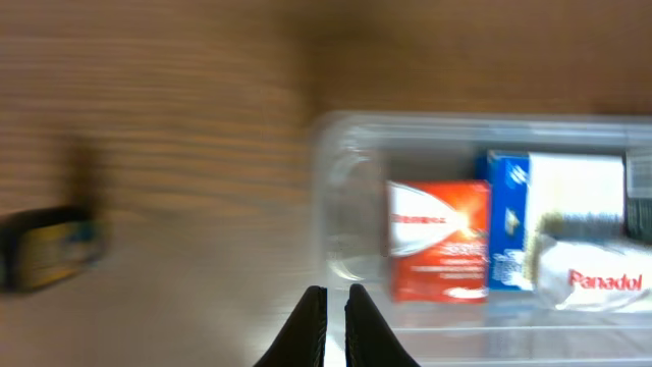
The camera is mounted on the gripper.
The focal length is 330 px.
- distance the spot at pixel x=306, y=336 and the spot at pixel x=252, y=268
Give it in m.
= 0.218
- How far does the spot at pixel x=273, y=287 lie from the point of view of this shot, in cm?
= 27.2
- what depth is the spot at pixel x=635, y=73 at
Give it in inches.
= 11.3
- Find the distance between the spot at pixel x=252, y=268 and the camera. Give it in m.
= 0.271
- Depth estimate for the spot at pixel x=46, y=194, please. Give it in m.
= 0.260
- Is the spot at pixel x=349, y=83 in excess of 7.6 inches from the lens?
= Yes.
